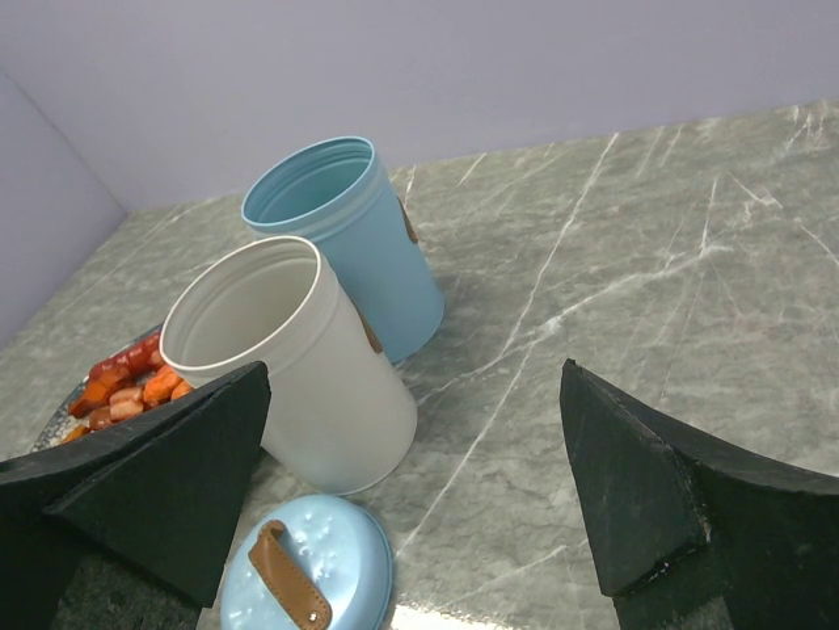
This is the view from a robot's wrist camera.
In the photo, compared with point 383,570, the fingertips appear higher.
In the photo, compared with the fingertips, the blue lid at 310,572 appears lower.
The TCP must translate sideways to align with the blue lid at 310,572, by 0.066 m left.
